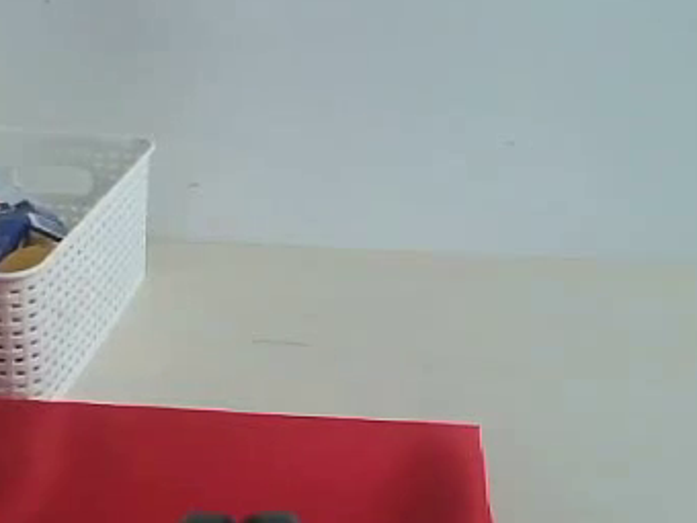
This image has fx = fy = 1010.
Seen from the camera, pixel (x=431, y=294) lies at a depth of 65.4 cm.
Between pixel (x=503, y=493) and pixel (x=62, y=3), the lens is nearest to pixel (x=503, y=493).
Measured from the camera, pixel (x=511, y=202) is 69.4 cm away.
